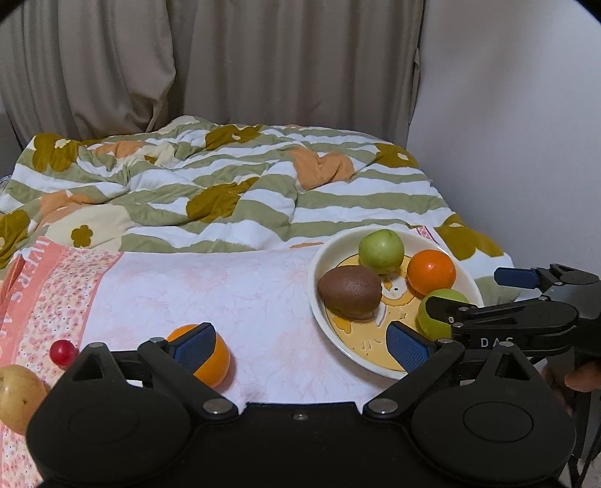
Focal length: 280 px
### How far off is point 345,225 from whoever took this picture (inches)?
About 27.3 inches from the camera.

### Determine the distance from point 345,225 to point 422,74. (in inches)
Roughly 36.4 inches in a straight line.

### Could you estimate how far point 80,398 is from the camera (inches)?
I'd estimate 2.0 inches.

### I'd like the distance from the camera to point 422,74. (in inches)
About 38.6 inches from the camera.

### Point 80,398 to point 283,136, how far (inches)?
~44.2 inches

